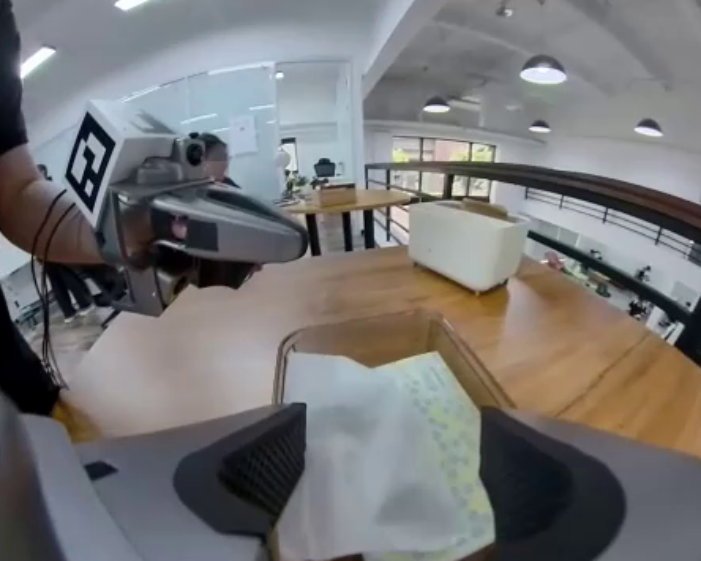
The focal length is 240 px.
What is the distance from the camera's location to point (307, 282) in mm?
540

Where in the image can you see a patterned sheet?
(455, 441)

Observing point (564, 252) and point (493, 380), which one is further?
point (564, 252)

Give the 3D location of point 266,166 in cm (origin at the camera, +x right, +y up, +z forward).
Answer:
(-122.7, 161.4, 321.7)

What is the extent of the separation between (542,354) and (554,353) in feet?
0.082

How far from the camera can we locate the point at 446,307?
407 mm

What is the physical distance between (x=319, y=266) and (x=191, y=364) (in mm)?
362

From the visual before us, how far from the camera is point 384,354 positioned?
0.325 m

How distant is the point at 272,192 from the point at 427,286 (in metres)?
3.445

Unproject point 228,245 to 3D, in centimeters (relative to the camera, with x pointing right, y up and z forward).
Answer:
(-7.8, 2.2, 14.7)

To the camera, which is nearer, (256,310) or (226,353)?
(226,353)

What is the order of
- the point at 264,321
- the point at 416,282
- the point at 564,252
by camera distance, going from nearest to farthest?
the point at 264,321, the point at 416,282, the point at 564,252

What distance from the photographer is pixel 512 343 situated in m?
0.306

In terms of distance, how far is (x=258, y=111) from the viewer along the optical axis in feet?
9.384

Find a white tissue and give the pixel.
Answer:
(359,463)

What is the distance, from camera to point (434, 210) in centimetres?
45.4

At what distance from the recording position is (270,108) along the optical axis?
2877 mm

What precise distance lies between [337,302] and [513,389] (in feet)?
1.072

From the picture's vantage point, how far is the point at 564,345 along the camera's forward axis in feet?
0.922
